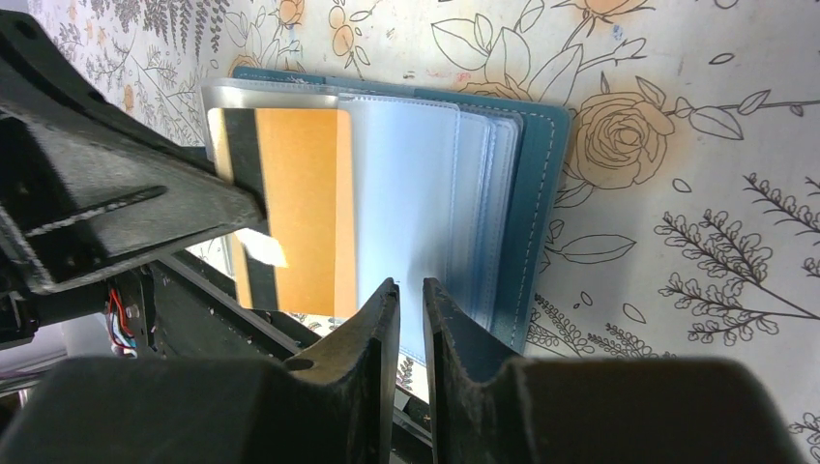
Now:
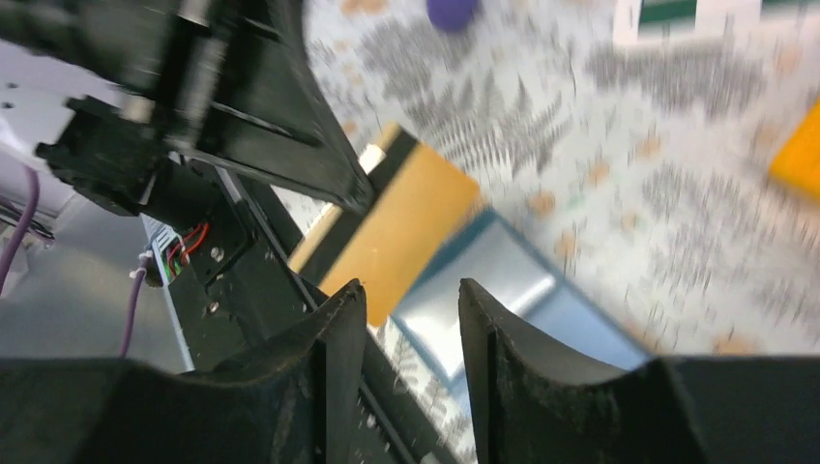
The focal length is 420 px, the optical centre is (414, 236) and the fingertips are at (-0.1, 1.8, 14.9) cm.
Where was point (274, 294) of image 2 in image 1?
[190, 311]
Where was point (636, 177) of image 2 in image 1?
out of view
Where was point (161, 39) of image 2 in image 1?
out of view
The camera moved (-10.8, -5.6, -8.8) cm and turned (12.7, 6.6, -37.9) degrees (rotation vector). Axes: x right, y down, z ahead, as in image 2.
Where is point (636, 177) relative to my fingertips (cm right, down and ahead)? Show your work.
In image 1: out of view, so can't triangulate
Depth by eye: about 27.3 cm
Right of the camera: about 14.6 cm
Down from the camera: about -3.9 cm
Offset = (right, down, depth) - fingertips = (14.6, -3.9, 27.3) - (-0.1, 1.8, 14.9) = (14.7, -5.7, 12.4) cm
Is that point where the fingertips would close? no
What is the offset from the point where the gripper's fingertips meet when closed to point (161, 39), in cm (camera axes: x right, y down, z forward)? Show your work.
In image 1: out of view, so can't triangulate
Depth by eye: about 15.7 cm
Right of the camera: about -9.6 cm
Down from the camera: about -7.5 cm
Offset = (right, down, depth) - fingertips = (-9.6, -7.5, 15.7) - (-0.1, 1.8, 14.9) = (-9.5, -9.3, 0.8) cm
Is that point where the fingertips would close? no
